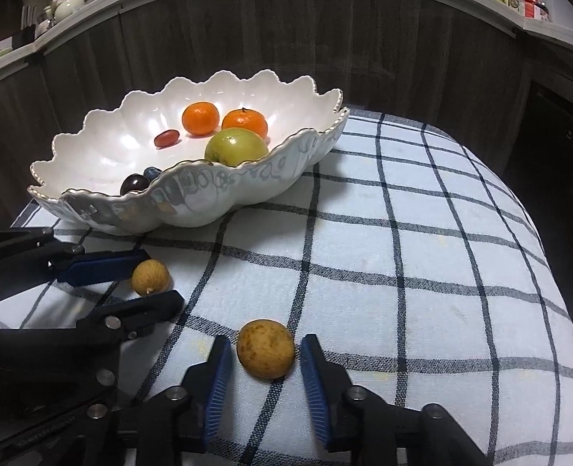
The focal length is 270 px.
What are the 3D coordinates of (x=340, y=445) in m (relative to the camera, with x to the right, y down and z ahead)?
(0.017, 0.058, 0.057)

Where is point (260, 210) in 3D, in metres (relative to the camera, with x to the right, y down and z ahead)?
(-0.019, -0.016, 0.199)

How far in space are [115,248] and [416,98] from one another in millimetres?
644

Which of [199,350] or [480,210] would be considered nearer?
[199,350]

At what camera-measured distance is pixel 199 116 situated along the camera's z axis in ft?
0.891

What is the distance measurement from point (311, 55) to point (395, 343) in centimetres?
59.0

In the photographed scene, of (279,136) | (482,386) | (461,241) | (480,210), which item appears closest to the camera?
(482,386)

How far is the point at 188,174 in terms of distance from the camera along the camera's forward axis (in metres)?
0.113

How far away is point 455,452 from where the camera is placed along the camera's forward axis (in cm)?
4.2

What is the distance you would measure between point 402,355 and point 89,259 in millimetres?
170

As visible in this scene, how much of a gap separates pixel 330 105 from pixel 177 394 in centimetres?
23.6

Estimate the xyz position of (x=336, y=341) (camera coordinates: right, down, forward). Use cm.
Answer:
(2.6, 5.3, 12.5)

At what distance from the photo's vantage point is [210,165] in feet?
0.379

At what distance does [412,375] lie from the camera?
0.354ft

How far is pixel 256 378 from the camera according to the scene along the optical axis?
11.0 cm

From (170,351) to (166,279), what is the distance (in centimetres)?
4.3

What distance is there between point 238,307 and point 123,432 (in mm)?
93

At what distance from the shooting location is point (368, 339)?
12.5cm

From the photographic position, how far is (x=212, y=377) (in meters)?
0.082

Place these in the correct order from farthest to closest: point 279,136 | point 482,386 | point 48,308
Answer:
point 279,136
point 48,308
point 482,386

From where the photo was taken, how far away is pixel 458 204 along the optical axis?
0.209 m

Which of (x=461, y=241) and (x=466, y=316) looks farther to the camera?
(x=461, y=241)
